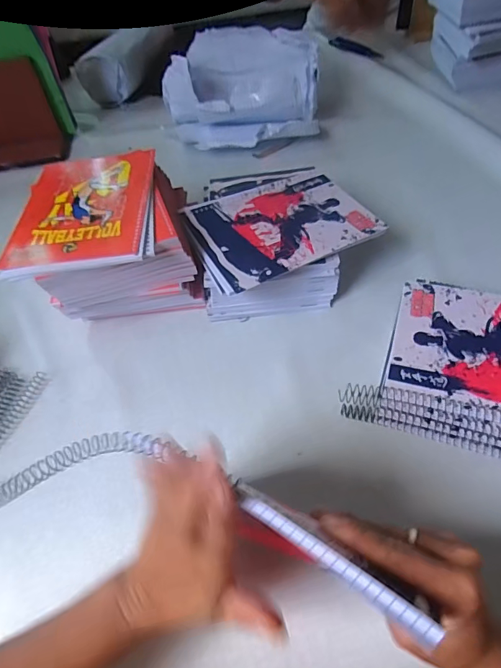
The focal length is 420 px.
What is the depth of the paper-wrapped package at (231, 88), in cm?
74.8
